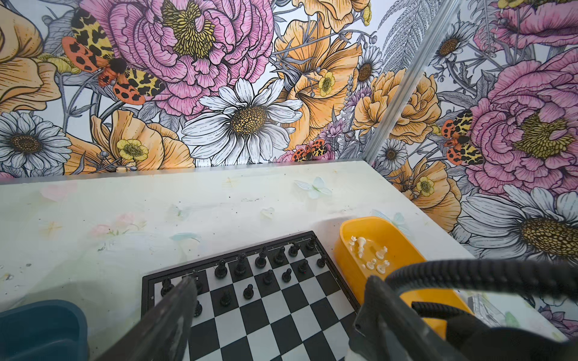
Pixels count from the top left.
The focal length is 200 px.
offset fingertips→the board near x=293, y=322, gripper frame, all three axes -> Right: 2.1 centimeters, down: 23.6 centimeters, forward: 11.7 centimeters
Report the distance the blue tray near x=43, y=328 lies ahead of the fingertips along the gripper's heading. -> 7.4 centimeters
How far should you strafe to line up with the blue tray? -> Left: 26.9 centimeters
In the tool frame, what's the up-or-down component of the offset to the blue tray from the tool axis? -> Down: 16.4 centimeters
